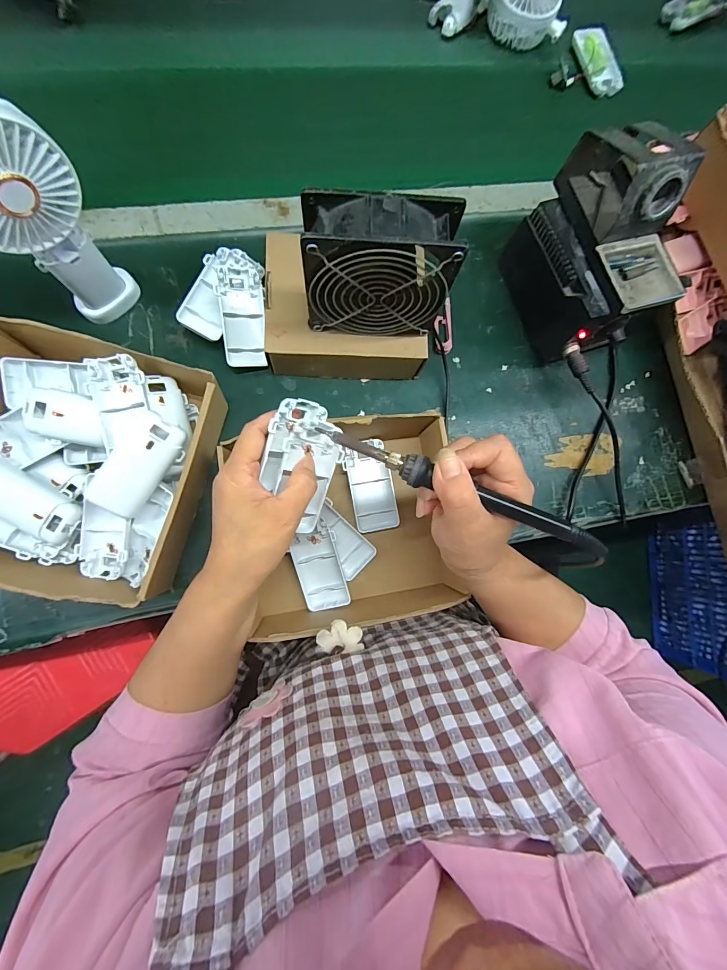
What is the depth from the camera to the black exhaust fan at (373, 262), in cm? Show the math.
Opposite edges: (300, 252), (467, 252)
Physical span parallel to the image plane ≈ 14.1 cm
Apparent span = 467 - 300 = 167 px
Focal length ≈ 380 px
Depth = focal length * physical span / apparent span = 380 * 14.1 / 167 = 32.1 cm
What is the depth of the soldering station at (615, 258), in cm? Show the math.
Opposite edges: (690, 140), (536, 359)
Physical span parallel to the image plane ≈ 27.8 cm
Apparent span = sqrt((690 - 536)^2 + (359 - 140)^2) = 268 px
Depth = focal length * physical span / apparent span = 380 * 27.8 / 268 = 39.4 cm
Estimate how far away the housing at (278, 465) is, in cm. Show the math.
Opposite edges: (334, 425), (296, 533)
Physical span parallel to the image plane ≈ 9.1 cm
Apparent span = sqrt((334 - 296)^2 + (533 - 425)^2) = 114 px
Depth = focal length * physical span / apparent span = 380 * 9.1 / 114 = 30.3 cm
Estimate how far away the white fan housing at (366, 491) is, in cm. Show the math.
Opposite edges: (346, 448), (367, 534)
Physical span parallel to the image plane ≈ 9.4 cm
Apparent span = sqrt((367 - 346)^2 + (534 - 448)^2) = 89 px
Depth = focal length * physical span / apparent span = 380 * 9.4 / 89 = 40.1 cm
